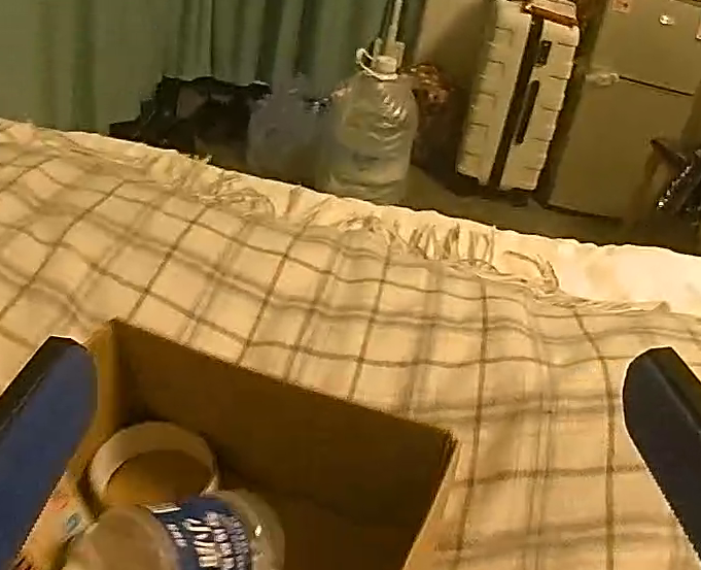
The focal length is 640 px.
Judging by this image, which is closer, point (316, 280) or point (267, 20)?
point (316, 280)

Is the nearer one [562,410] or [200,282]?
[562,410]

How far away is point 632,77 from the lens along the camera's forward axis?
5.810ft

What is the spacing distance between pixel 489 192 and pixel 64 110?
1359 mm

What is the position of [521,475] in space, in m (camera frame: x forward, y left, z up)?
(0.390, -0.108, -0.126)

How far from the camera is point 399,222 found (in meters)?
0.775

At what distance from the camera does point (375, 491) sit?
1.183ft

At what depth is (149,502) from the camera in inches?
15.11

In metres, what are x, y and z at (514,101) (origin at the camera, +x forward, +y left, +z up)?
(1.854, -0.507, 0.554)

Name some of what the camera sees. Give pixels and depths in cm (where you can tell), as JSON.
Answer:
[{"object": "open cardboard box", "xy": [425, 489]}, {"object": "white cardboard ring", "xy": [151, 458]}, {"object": "blue label", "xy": [182, 550], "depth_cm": 29.8}]

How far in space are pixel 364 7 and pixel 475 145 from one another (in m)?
0.711

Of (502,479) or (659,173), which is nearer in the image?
(502,479)

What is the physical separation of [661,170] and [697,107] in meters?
0.515

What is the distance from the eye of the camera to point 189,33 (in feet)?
7.393

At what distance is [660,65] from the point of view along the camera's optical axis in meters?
1.740

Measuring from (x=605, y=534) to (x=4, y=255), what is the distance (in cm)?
48.5

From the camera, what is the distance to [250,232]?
0.590 m

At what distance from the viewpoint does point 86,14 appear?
1557mm
